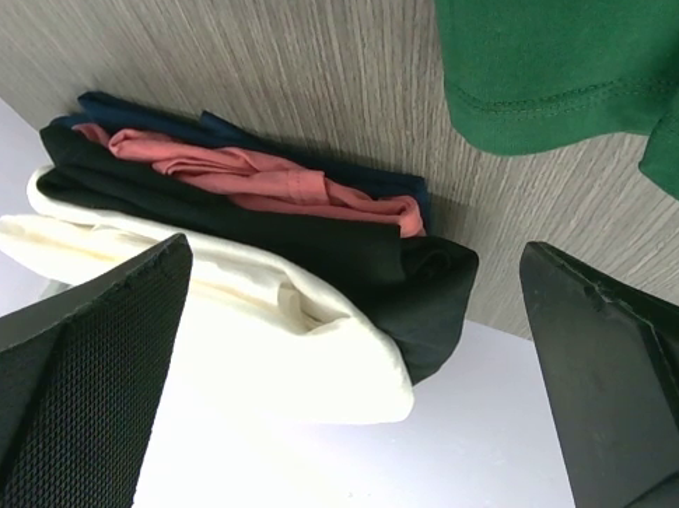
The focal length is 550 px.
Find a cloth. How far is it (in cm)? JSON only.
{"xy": [262, 182], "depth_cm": 27.3}
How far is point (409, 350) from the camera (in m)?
0.343
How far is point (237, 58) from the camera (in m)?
0.239
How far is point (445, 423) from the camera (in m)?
0.453
